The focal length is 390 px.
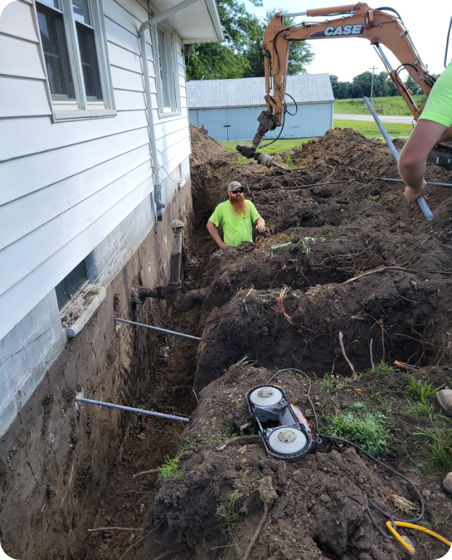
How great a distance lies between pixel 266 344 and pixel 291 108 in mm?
27146

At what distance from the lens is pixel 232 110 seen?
88.9ft

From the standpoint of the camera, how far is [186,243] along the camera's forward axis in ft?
30.2

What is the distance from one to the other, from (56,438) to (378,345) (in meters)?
3.19

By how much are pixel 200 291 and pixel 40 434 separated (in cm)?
318

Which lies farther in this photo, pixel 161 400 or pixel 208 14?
pixel 208 14

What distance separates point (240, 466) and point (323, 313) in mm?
2158

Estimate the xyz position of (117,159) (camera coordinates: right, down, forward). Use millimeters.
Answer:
(-1294, -1432, 4668)

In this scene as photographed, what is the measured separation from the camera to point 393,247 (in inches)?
219

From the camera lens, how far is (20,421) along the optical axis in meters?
2.47

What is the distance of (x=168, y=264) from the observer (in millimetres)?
7680

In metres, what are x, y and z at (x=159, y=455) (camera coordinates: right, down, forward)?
(-0.72, 1.92, 4.26)

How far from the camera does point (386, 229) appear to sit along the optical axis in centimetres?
685

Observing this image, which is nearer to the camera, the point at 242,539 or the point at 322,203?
the point at 242,539

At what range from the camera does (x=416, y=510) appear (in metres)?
2.21

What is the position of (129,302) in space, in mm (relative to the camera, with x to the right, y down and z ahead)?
(-1244, 289, 5027)

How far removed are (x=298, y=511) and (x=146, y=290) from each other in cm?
358

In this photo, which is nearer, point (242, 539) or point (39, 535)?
point (242, 539)

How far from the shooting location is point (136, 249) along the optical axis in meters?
5.51

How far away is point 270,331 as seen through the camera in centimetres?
437

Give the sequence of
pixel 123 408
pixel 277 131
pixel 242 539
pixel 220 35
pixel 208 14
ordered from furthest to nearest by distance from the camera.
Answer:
pixel 277 131, pixel 220 35, pixel 208 14, pixel 123 408, pixel 242 539

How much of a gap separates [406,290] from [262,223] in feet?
9.94

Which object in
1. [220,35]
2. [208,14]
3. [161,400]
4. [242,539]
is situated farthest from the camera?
[220,35]
